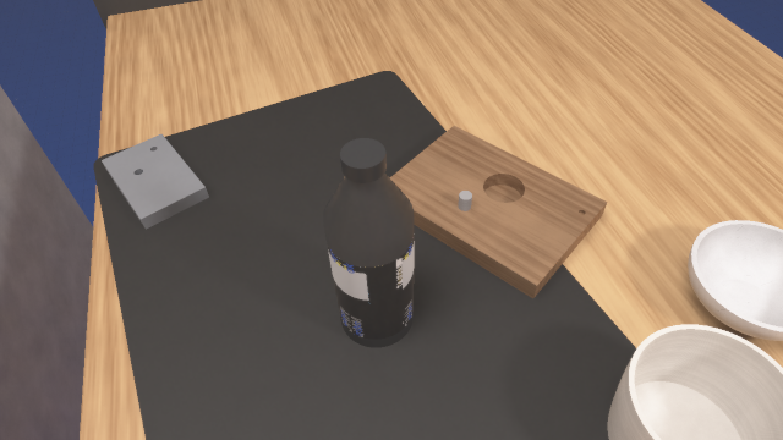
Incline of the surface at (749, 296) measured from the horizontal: 0°
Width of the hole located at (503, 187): 0.043 meters
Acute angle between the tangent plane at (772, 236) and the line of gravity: 10°
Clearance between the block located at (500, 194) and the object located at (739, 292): 0.090 meters
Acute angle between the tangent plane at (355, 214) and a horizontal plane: 62°
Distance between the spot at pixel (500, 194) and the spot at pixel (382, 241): 0.254 meters
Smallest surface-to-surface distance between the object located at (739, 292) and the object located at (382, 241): 0.243 meters
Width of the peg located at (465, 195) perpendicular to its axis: 0.013 meters
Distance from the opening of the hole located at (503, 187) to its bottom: 0.017 meters
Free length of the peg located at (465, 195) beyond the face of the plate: 0.017 meters
